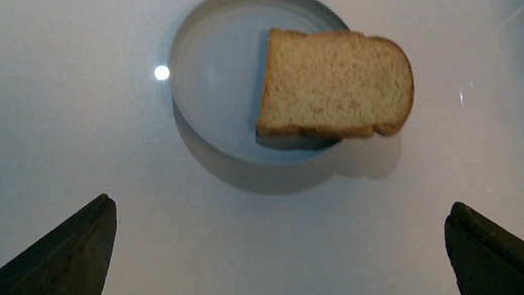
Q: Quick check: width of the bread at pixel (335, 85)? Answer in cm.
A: The bread at pixel (335, 85): about 13.9 cm.
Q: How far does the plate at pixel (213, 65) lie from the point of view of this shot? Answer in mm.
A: About 401 mm.
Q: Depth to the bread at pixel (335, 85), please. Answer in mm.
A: Depth: 374 mm.
